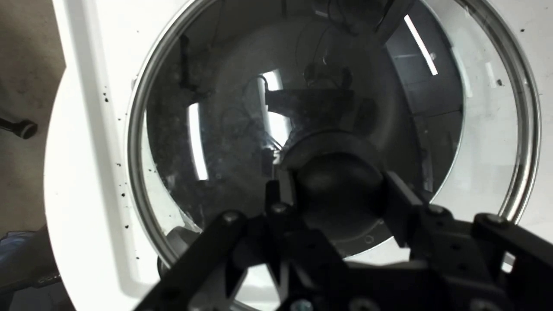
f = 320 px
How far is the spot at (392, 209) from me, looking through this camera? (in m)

0.152 m.

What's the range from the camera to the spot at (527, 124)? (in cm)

18.6 cm.

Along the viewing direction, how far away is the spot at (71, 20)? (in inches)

12.6 in.

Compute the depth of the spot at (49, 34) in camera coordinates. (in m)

1.085 m.

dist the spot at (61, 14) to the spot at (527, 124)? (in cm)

40.5 cm.

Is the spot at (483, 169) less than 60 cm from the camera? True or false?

True.

